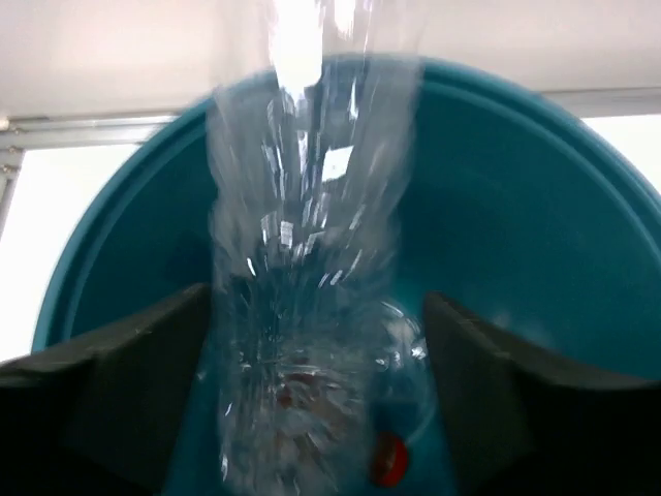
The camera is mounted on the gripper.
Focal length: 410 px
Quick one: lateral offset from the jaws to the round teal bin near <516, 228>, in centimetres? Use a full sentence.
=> To line the gripper up with the round teal bin near <516, 228>, it needs to move 10 cm to the right.
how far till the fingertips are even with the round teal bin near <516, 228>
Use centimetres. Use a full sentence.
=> The approach depth from the fingertips to the round teal bin near <516, 228> is about 6 cm.
